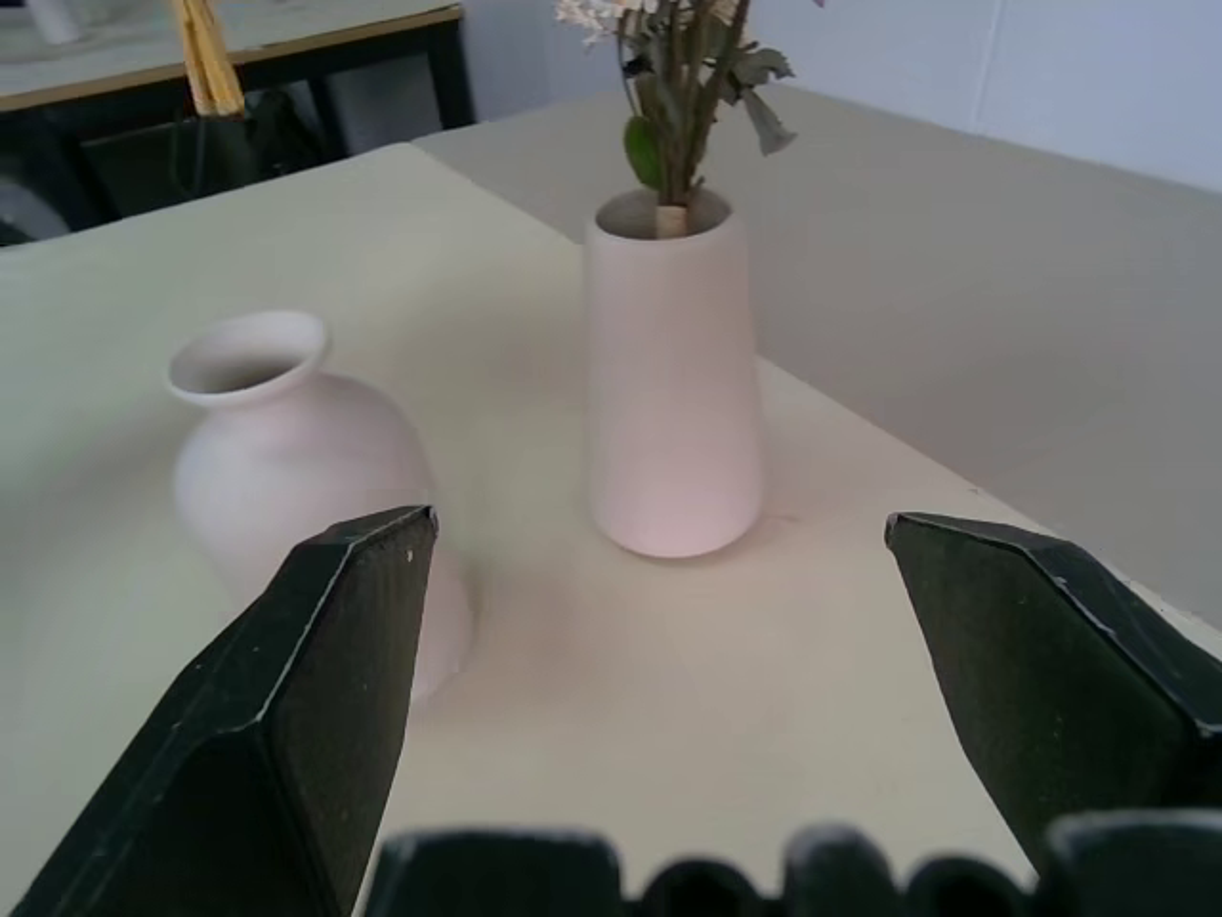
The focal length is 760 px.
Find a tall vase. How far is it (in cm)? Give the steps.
Position in the image: (676, 457)
Edges: (591, 375), (755, 373)
Size in the image = sqrt((755 - 591)^2 + (375 - 373)^2) = 164 px
Physical size ≈ 6.1 cm
Depth = focal length * physical size / size in the image = 760 * 6.1 / 164 = 28.3 cm
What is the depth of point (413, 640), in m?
0.098
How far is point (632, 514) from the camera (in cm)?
30.4
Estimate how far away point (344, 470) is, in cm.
21.3
